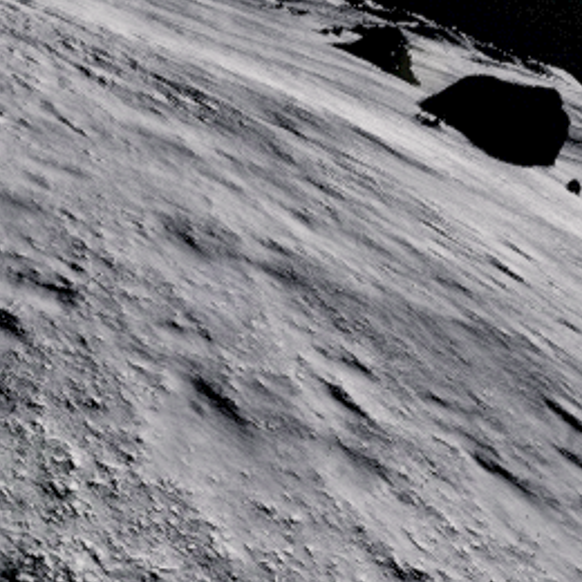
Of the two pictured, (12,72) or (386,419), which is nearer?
(386,419)

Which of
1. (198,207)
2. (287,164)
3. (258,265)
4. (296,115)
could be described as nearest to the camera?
(258,265)

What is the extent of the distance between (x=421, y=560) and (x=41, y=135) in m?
10.0

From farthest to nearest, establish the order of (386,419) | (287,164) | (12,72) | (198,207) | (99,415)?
1. (287,164)
2. (12,72)
3. (198,207)
4. (386,419)
5. (99,415)

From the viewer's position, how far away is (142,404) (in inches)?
304

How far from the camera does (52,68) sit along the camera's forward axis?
18160 mm

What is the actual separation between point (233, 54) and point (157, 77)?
64.0ft

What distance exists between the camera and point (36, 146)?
12.8 meters

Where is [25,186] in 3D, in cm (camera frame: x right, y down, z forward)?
(-398, -165, 1096)

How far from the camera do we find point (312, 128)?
24782 mm

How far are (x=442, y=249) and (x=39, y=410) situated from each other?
12.4 metres

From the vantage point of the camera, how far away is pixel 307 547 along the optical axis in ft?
22.9

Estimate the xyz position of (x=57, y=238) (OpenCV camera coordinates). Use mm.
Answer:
(-3149, -797, 9950)

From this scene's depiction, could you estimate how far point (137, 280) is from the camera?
9.84 m

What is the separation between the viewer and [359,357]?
1082 centimetres

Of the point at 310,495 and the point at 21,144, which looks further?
the point at 21,144

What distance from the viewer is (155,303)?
31.3ft

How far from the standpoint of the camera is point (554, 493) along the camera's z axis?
33.4ft

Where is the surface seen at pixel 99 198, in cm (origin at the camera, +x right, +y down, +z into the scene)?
(-308, -159, 1173)

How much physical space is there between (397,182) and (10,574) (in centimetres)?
1845

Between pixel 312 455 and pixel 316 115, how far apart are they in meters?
22.1

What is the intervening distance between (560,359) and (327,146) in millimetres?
11285

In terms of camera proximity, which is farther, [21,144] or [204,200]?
[204,200]
